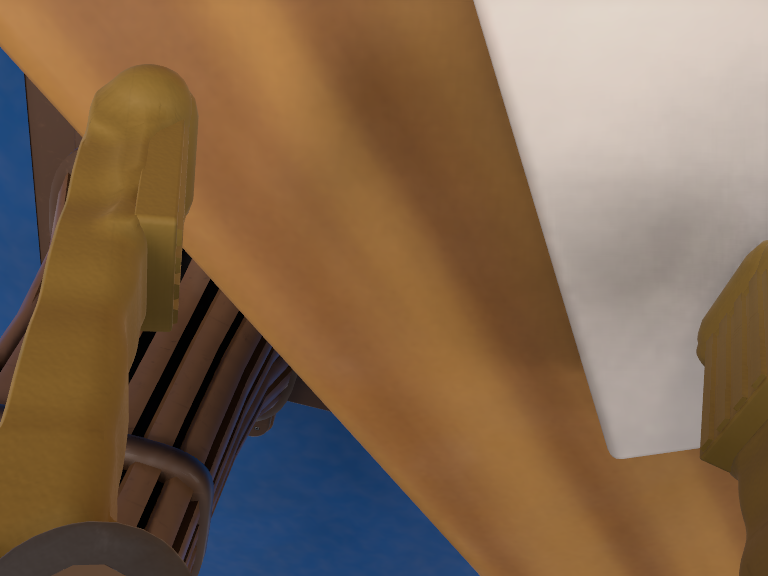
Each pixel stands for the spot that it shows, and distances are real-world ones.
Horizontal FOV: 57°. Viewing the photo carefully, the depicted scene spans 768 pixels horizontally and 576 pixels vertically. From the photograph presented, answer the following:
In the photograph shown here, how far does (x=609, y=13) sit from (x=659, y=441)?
0.110 m

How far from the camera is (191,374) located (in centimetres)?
70.4

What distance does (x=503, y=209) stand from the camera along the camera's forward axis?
0.608ft

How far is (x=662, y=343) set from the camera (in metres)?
0.162

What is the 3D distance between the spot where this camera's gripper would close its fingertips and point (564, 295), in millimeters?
38

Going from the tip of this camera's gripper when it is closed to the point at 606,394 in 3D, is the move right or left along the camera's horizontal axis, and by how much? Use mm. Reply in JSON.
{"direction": "right", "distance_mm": 39}

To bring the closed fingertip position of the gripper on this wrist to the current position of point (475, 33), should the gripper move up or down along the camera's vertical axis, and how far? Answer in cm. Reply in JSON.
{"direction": "up", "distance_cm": 4.3}

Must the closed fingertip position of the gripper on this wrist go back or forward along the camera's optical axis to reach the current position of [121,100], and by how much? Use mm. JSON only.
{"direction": "back", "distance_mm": 22}

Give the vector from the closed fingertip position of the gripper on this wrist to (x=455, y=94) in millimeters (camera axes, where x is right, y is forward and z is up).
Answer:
(1, 33, 32)

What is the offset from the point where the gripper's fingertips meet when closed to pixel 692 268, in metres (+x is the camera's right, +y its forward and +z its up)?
(0.049, 0.014, -0.010)

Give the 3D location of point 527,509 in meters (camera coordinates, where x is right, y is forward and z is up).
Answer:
(0.053, 0.263, -0.082)

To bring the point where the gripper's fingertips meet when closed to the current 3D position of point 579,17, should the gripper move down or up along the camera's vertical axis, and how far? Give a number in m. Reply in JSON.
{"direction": "up", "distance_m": 0.032}

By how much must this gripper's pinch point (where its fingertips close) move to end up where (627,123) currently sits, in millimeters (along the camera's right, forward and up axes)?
(29, -4, 16)

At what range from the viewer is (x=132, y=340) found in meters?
0.095

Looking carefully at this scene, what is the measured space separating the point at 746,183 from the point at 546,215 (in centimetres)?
3.7

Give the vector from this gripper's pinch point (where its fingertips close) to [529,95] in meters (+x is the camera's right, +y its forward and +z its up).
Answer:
(0.011, -0.005, 0.021)

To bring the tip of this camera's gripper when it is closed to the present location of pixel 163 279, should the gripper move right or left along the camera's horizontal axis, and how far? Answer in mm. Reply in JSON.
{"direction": "left", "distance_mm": 47}

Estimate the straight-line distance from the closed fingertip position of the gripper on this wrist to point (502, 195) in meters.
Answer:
0.052

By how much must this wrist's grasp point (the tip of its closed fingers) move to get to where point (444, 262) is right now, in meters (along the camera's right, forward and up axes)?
(0.001, 0.064, -0.007)
